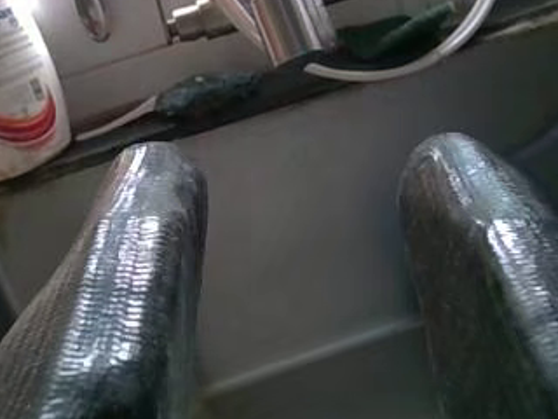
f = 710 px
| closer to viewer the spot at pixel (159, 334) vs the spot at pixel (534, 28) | the spot at pixel (159, 334) |
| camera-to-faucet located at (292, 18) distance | 11 in |
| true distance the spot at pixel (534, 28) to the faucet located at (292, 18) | 12 in |
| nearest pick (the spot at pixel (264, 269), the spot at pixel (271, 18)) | the spot at pixel (271, 18) |
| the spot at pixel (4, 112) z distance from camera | 18 in |
